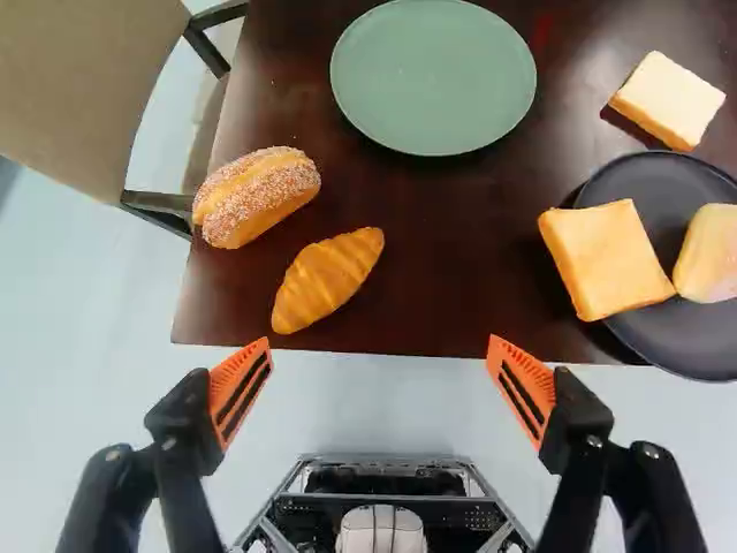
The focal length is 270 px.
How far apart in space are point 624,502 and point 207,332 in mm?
331

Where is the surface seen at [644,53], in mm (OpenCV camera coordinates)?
(364, -322, 360)

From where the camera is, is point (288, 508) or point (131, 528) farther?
point (288, 508)

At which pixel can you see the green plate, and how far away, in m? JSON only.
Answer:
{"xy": [432, 76], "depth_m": 0.344}

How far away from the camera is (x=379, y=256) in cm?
30.2

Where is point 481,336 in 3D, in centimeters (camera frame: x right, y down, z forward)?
(10.4, 5.0, 28.0)

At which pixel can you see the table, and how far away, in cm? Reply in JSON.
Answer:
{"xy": [432, 255], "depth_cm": 30.1}

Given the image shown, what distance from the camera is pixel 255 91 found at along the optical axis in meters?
0.352

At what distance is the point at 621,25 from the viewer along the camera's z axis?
1.218 feet

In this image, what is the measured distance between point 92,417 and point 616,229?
1.545 meters

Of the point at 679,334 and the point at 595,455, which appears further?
the point at 679,334

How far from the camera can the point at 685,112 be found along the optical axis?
0.316 m

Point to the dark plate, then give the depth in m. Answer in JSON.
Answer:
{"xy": [658, 190], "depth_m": 0.306}

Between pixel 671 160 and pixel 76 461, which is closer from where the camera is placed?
pixel 671 160

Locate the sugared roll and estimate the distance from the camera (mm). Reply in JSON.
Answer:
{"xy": [257, 198], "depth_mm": 262}

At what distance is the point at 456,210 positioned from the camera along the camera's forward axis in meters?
0.312

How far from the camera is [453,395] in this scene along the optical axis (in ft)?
3.115

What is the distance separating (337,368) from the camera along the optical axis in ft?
3.202

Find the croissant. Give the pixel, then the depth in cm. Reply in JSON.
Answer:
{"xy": [328, 281], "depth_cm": 25.2}

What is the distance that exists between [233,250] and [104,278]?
121.5 cm

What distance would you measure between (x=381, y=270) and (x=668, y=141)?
0.382 metres

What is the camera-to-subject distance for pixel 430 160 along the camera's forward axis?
0.328 m
